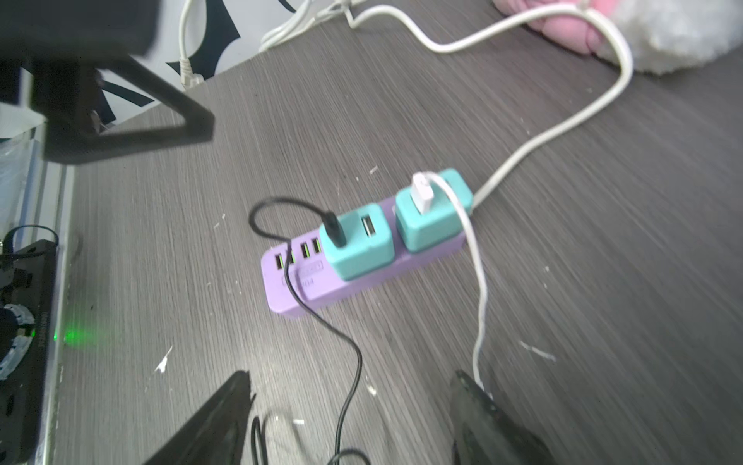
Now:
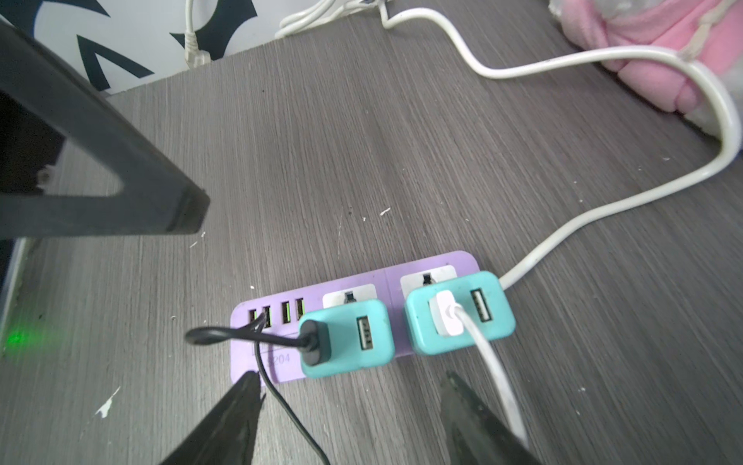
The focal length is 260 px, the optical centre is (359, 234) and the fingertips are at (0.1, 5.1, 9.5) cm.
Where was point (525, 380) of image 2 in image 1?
[502, 271]
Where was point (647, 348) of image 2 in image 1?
[591, 229]
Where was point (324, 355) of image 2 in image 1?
[342, 242]
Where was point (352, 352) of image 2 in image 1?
[361, 238]
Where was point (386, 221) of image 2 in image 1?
[375, 176]
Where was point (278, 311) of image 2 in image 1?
[299, 251]
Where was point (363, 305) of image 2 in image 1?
[365, 209]
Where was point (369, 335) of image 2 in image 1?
[372, 226]
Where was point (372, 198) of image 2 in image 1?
[361, 162]
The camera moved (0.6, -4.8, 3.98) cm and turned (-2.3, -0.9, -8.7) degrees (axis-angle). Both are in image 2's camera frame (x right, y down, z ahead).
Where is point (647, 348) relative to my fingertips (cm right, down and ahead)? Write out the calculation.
Match in image 1: (591, 229)
Lens distortion: small, but non-square pixels can throw off triangulation
Estimated depth ≈ 15.5 cm
Right of the camera ≈ 17.2 cm
Down from the camera ≈ 6.3 cm
Offset = (right, down, depth) - fingertips = (17.2, 6.3, 15.5) - (0.1, 5.1, 9.5) = (17.1, 1.2, 6.0) cm
Is that point where the fingertips would close? no
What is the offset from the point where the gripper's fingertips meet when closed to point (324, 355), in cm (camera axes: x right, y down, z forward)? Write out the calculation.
Match in image 1: (342, 242)
Lens distortion: small
Without the rotation = (342, 242) rotated by (2.3, 0.9, 8.7) degrees = (346, 229)
Disparity in y = 229 - 355 = -126 px
Pixels from centre = 229 - 234 = -5 px
Depth = (focal length · move down - pixels from centre · move ahead) / disparity = (260 · (-4.8) - (-5) · 3.98) / (-126) = (-1248 - (-19.9)) / (-126) = -1228.1 / (-126) = 9.7 cm
Right of the camera ≈ -1.3 cm
Down from the camera ≈ 4.3 cm
Offset = (right, down, depth) - fingertips = (-1.3, 4.3, 9.7) - (0.1, 5.1, 9.5) = (-1.4, -0.8, 0.2) cm
Is that point where the fingertips would close? maybe
